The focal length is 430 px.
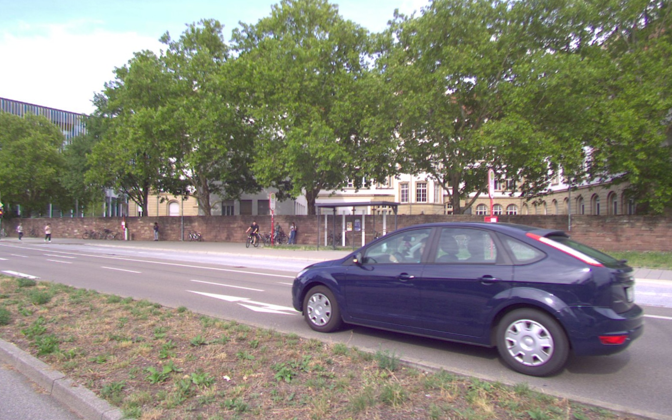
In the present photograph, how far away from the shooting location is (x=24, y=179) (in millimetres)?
50841

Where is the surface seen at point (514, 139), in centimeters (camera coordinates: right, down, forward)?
(922, -354, 2297)

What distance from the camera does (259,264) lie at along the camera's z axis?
1959 cm

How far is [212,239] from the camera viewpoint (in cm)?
3607

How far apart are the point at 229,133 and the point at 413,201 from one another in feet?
113

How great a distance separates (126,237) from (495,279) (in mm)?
41084

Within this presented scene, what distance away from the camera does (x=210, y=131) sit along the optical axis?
28.1m

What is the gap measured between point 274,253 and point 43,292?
15.8 metres

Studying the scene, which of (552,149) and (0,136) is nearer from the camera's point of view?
(552,149)

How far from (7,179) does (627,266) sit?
59733 mm

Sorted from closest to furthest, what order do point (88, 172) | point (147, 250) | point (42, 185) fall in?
point (147, 250) < point (88, 172) < point (42, 185)

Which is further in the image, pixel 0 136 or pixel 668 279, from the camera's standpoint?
pixel 0 136

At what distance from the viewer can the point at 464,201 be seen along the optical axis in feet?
118

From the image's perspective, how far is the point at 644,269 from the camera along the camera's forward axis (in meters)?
3.74

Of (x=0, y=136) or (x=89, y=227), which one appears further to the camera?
(x=0, y=136)

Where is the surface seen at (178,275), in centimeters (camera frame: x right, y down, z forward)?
(-520, 208, 1396)

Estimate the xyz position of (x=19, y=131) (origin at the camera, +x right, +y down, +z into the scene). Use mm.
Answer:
(-40001, -9632, 52762)

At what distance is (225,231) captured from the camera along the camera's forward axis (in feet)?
116

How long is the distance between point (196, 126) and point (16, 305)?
23.2 metres

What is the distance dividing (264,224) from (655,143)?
2518cm

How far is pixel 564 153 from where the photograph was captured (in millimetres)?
23821

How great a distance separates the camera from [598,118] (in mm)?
24153

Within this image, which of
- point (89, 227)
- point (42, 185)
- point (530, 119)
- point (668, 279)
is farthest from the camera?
point (42, 185)
